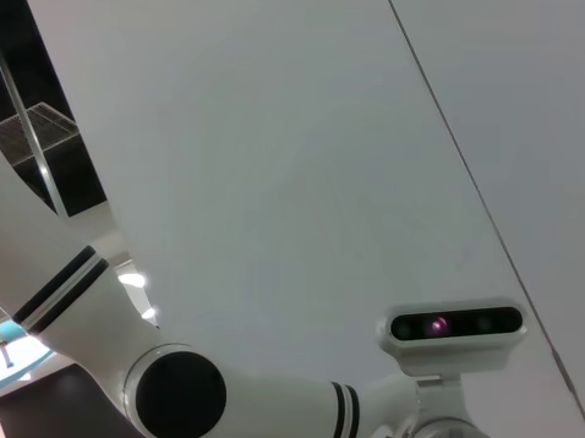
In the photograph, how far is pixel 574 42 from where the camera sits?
30.50 inches

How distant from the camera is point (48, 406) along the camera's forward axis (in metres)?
3.02

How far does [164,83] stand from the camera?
33.91 inches

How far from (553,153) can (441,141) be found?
11.5cm

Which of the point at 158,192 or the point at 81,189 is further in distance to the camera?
the point at 81,189

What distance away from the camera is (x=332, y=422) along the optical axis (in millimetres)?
528

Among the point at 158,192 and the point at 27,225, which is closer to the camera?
the point at 27,225

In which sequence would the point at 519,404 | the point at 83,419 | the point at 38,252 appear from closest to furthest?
the point at 38,252 → the point at 519,404 → the point at 83,419

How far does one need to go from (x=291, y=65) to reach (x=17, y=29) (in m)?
2.60

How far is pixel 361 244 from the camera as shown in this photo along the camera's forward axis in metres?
0.79

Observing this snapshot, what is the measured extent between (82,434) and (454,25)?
2.63m

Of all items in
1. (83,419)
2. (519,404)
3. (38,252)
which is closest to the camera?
(38,252)

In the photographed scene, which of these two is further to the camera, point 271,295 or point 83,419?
point 83,419

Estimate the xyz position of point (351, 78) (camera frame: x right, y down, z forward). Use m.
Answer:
(0.065, -0.154, 0.819)

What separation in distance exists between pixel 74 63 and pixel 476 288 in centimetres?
52.8

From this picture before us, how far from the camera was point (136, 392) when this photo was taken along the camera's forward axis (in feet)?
1.48

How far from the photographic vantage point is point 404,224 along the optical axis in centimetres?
78.7

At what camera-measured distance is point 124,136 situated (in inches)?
33.99

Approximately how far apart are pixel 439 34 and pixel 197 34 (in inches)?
10.75

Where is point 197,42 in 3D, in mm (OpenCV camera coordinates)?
(-108, -202, 860)

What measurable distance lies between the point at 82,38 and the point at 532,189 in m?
0.54

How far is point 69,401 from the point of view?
3.01 meters

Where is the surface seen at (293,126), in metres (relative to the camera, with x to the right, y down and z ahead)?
(0.001, -0.102, 0.825)
